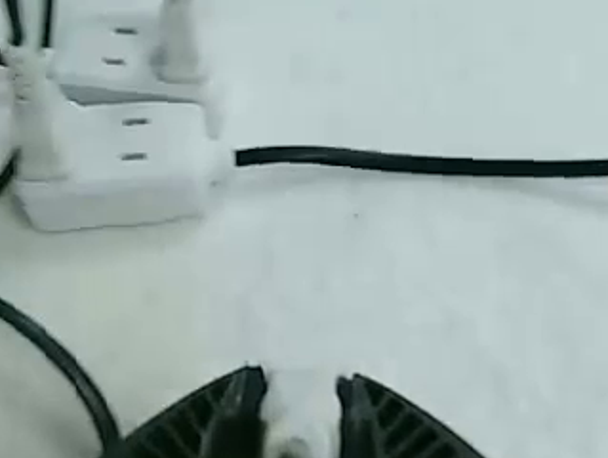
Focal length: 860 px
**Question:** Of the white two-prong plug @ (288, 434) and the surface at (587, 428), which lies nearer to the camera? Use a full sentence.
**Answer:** Looking at the white two-prong plug @ (288, 434) and the surface at (587, 428), what sits nearer the lens is the white two-prong plug @ (288, 434).

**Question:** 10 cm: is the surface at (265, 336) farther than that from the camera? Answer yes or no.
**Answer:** Yes

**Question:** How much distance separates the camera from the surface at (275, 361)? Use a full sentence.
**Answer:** In this image, the depth of the surface at (275, 361) is roughly 21.6 cm.

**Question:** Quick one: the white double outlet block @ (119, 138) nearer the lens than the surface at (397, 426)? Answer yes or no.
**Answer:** No

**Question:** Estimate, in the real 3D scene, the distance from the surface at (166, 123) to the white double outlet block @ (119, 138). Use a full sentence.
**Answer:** The vector from the surface at (166, 123) to the white double outlet block @ (119, 138) has a length of 1.3 cm.

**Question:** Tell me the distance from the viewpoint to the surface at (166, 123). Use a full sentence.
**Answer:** The distance from the camera to the surface at (166, 123) is 23.7 cm.

